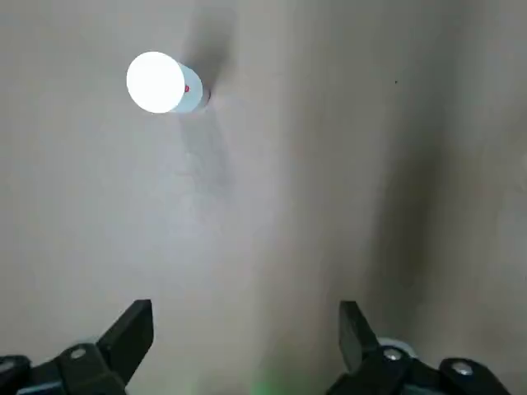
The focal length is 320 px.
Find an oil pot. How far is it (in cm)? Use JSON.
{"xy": [157, 83], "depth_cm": 32.3}
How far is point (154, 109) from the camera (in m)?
0.330
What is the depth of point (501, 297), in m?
0.609
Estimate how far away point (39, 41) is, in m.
0.468
